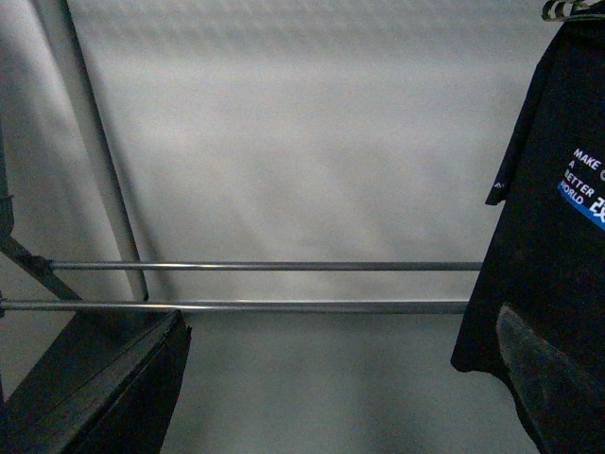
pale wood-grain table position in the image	pale wood-grain table not visible
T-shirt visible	yes
